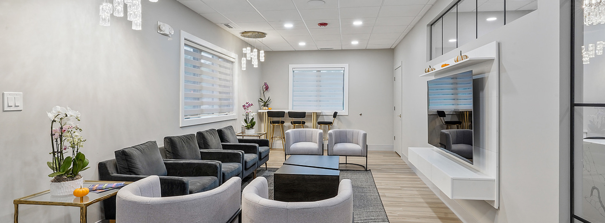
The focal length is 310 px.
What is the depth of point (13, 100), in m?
2.104
